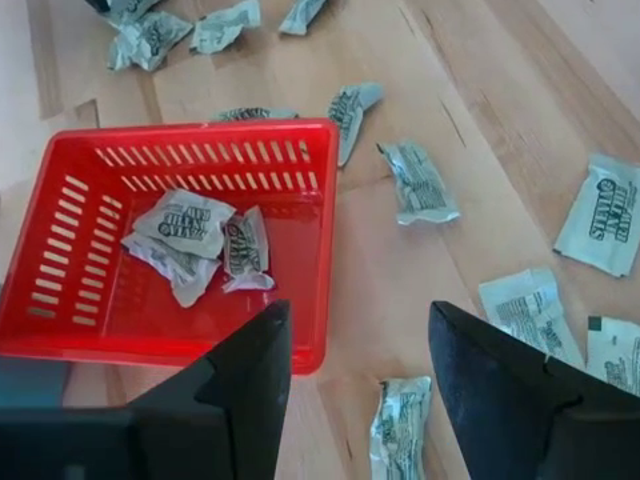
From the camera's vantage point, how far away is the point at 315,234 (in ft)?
0.775

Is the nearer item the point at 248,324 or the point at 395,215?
the point at 248,324

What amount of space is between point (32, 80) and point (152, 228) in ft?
0.602

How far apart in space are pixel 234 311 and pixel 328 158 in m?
0.098

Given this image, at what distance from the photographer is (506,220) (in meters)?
0.223

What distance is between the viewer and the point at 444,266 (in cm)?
22.1

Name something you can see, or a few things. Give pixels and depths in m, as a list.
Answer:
- red bin (39, 279): 0.209 m

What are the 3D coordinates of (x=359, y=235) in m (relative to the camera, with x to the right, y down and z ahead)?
(0.021, -0.002, 0.235)

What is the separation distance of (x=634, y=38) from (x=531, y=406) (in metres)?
0.275

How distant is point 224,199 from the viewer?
254mm

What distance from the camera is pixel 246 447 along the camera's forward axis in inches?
2.55

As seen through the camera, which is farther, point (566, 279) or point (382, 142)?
point (382, 142)

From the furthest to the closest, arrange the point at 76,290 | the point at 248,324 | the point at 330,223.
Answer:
1. the point at 76,290
2. the point at 330,223
3. the point at 248,324

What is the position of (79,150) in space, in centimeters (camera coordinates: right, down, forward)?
(-12.6, -4.7, 22.6)

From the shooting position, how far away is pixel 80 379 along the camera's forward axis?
23.5 centimetres

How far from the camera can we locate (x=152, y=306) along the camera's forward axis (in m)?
0.240

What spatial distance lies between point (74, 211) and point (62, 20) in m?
0.203

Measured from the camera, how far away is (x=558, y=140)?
23.3 centimetres
